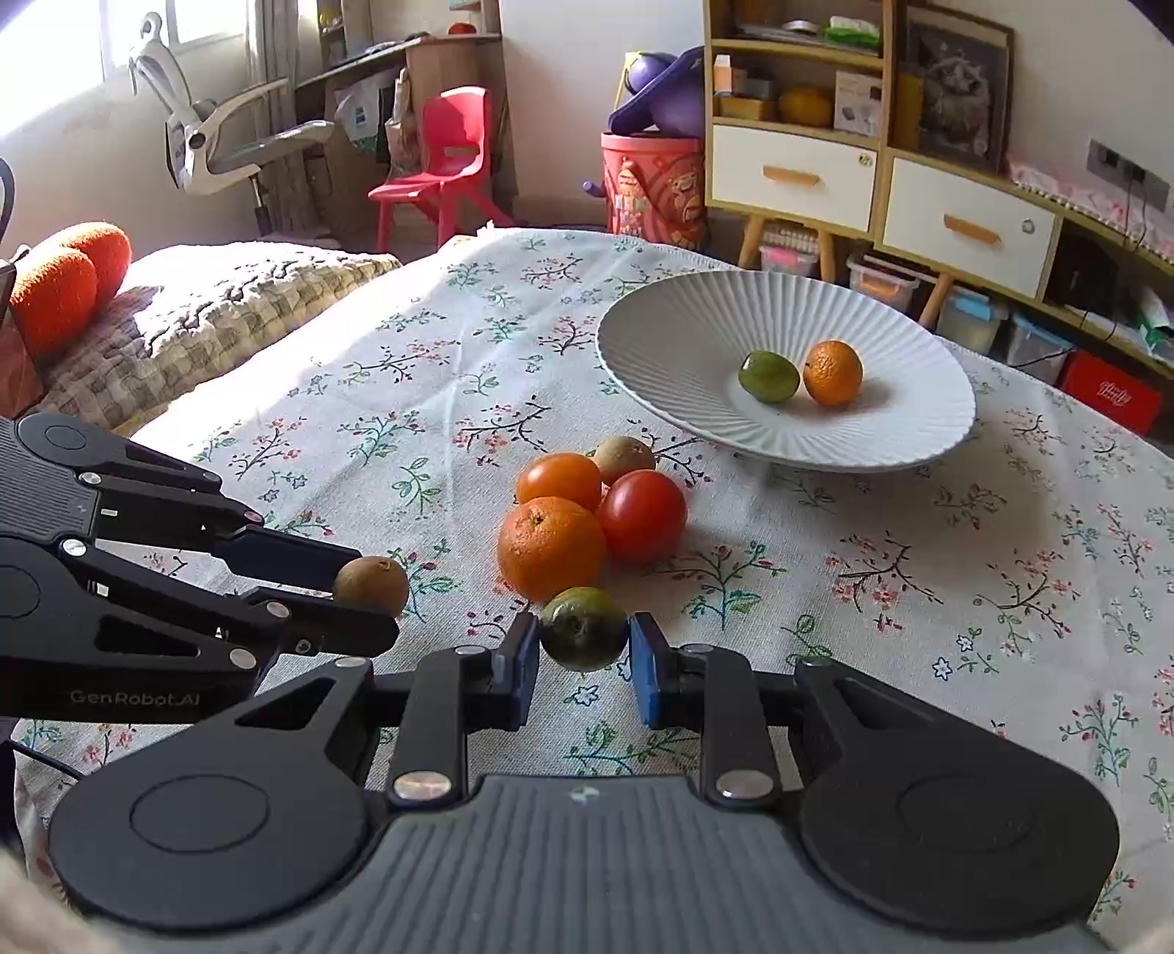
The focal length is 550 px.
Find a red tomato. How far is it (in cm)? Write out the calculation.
Pixel: (642, 514)
Endpoints: (629, 473), (657, 560)
Apparent span = sqrt((657 - 629)**2 + (560 - 473)**2) = 91 px
Physical span ~ 3.5 cm
Distance = focal length * physical span / apparent span = 550 * 3.5 / 91 = 21.2 cm
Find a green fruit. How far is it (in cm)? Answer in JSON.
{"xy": [768, 376], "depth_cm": 27.1}
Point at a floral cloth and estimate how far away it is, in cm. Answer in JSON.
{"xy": [1000, 581], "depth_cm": 19.5}
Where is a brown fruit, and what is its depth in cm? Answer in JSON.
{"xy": [368, 581], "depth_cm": 16.7}
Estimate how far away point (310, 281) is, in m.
0.430
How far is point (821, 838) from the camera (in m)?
0.044
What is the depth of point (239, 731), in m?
0.058
